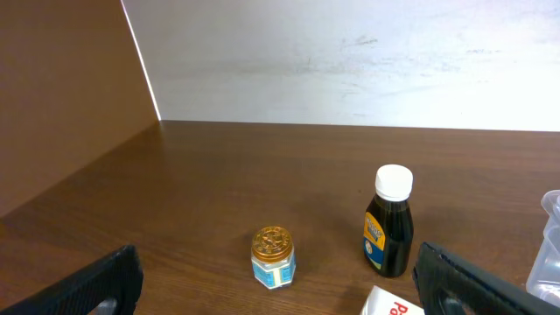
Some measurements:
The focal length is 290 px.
Operator: Does the small gold-lidded jar @ (x=273, y=256) measure less than 10 cm from side to side?
1. Yes
2. No
Robot: 1
Operator: Looking at this picture, how long is the small gold-lidded jar @ (x=273, y=256)?
1. 5.9 cm
2. 11.0 cm
Robot: 1
